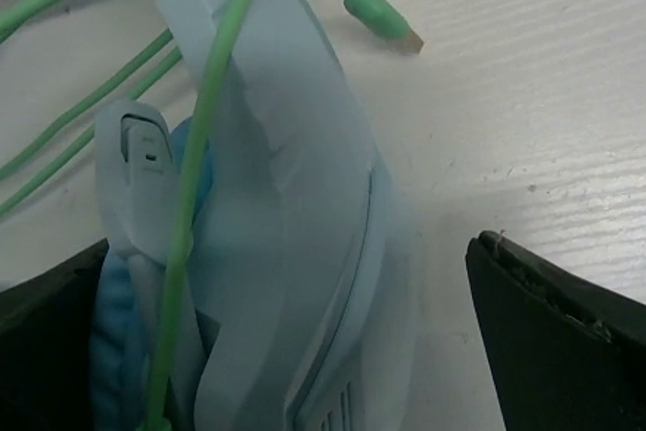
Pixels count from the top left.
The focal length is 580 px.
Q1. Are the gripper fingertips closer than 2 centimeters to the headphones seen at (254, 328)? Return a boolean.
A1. false

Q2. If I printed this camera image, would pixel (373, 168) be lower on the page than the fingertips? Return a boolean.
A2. false

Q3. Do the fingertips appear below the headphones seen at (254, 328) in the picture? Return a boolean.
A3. false

